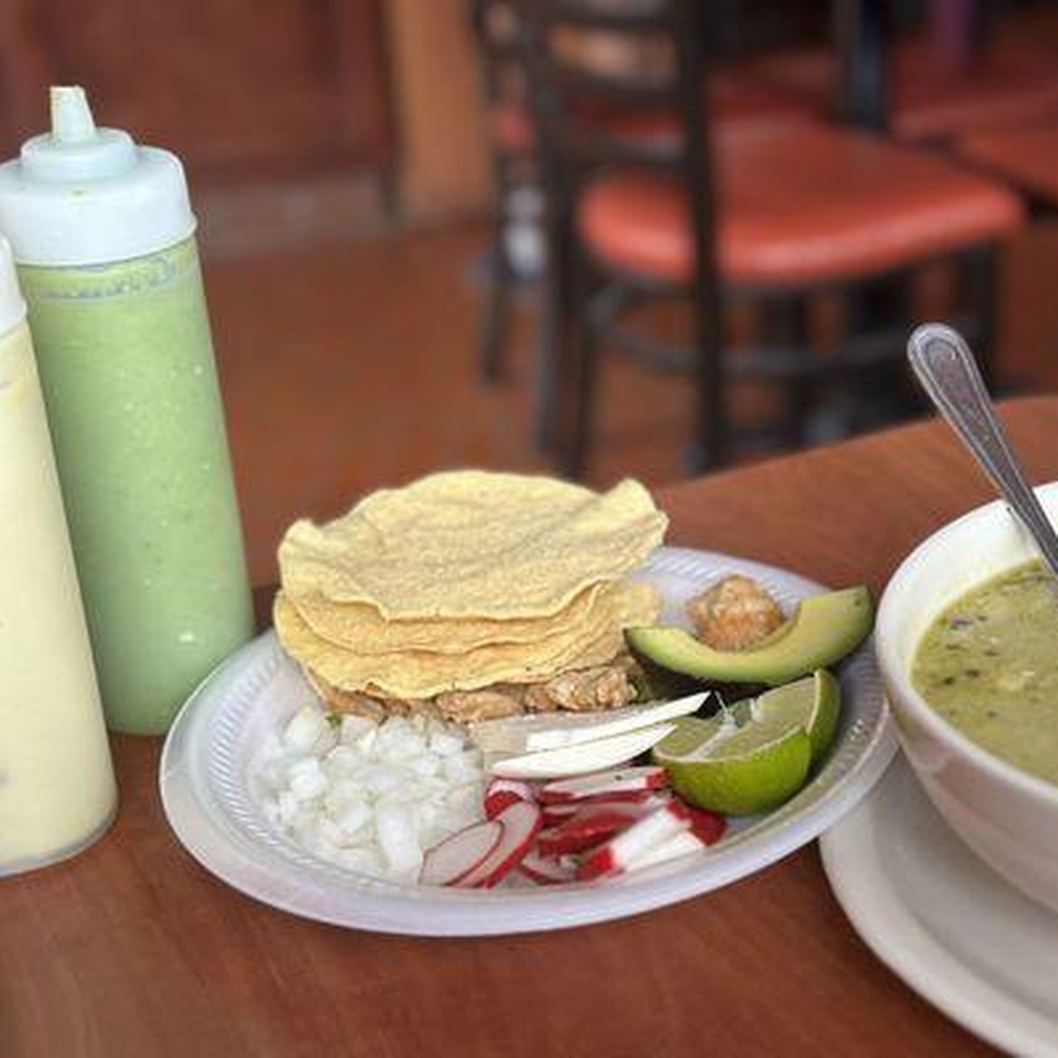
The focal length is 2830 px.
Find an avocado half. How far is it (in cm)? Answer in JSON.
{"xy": [771, 654], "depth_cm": 95.3}
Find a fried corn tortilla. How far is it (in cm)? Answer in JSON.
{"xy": [472, 546], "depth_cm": 99.0}
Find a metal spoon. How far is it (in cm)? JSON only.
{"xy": [987, 440], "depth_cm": 92.6}
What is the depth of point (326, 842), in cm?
88.3
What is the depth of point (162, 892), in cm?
88.0
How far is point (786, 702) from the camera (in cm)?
91.9
